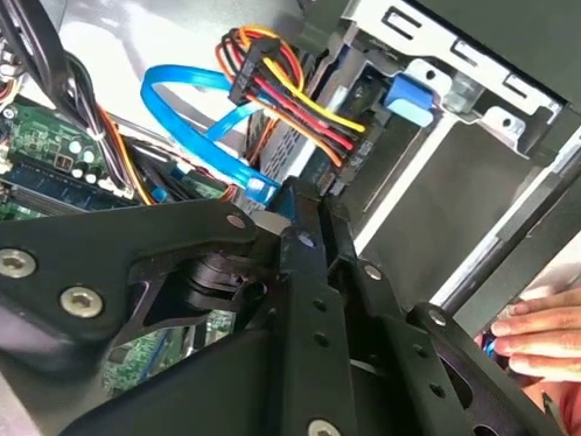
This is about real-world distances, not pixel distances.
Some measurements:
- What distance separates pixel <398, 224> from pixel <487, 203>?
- 8.3 centimetres.
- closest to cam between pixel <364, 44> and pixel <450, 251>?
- Pixel <364, 44>.
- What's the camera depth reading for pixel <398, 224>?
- 29.2 centimetres.
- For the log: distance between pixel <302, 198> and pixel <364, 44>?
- 7.1 centimetres.
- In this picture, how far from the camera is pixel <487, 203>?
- 21.3 centimetres.
